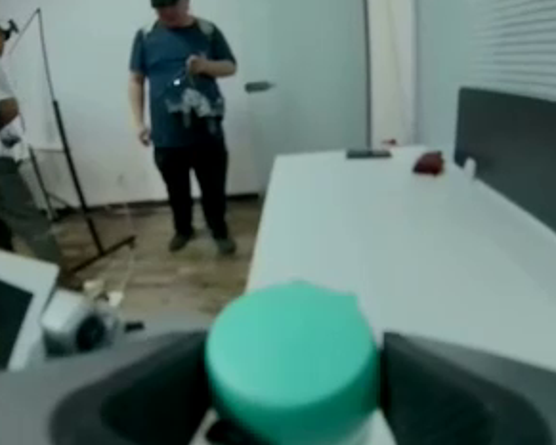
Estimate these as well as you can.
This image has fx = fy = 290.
Prompt: Which is nearer in depth, the spot at pixel (232, 144) or the spot at pixel (356, 354)?
(A) the spot at pixel (232, 144)
(B) the spot at pixel (356, 354)
Response: B

Prompt: Can you tell how far the spot at pixel (106, 205) is from the camera?
(A) 4.1 metres
(B) 2.8 metres
Response: B

Prompt: The spot at pixel (232, 144) is how far from the spot at pixel (161, 199)?
(A) 1.5 metres
(B) 2.3 metres
(C) 0.9 metres
Response: C

Prompt: Tell me how far into the scene the spot at pixel (289, 165) sits, measured from the camera.
(A) 1.0 metres
(B) 0.6 metres
Response: A

Prompt: Camera distance of the spot at pixel (165, 197)?
(A) 1.5 metres
(B) 0.8 metres
(C) 5.2 metres
(D) 2.8 metres
Response: D

